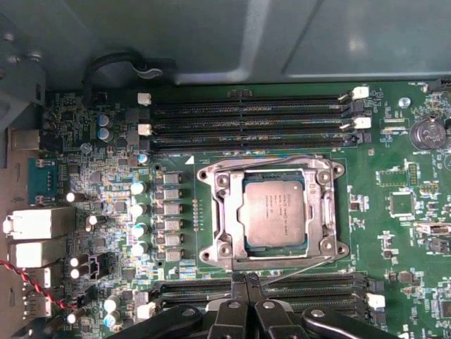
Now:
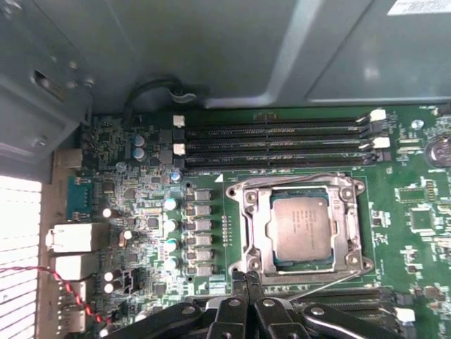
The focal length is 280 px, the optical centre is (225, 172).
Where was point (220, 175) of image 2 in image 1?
[191, 157]
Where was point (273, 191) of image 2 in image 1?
[245, 174]
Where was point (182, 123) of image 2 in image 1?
[148, 102]
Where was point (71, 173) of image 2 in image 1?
[32, 155]
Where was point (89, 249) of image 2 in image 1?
[49, 236]
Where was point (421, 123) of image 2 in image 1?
[408, 101]
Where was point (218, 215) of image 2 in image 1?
[189, 199]
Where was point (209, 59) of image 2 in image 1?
[167, 30]
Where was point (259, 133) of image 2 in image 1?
[233, 111]
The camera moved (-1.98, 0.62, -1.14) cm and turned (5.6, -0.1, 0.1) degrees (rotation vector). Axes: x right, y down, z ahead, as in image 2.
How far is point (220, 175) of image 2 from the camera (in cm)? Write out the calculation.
In image 1: (191, 157)
Lens distortion: small
Without the rotation = (191, 157) rotated by (-5.6, 0.1, -0.1) degrees = (192, 184)
Disparity in x = 192 − 220 = -28 px
Pixels from centre = 192 − 225 = -33 px
Depth = (focal length × move right − pixels from centre × move ahead) ÷ disparity = (280 × (-1.98) − (-33) × (-1.14)) ÷ (-28) = (-554.4 − 37.62) ÷ (-28) = -592.02 ÷ (-28) = 21.1 cm
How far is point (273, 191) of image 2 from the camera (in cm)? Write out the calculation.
In image 1: (245, 174)
Lens distortion: small
Without the rotation = (245, 174) rotated by (-5.6, 0.1, -0.1) degrees = (246, 201)
Disparity in x = 246 − 273 = -27 px
Pixels from centre = 246 − 225 = 21 px
Depth = (focal length × move right − pixels from centre × move ahead) ÷ disparity = (280 × (-1.98) − 21 × (-1.14)) ÷ (-27) = (-554.4 − (-23.94)) ÷ (-27) = -530.46 ÷ (-27) = 19.6 cm
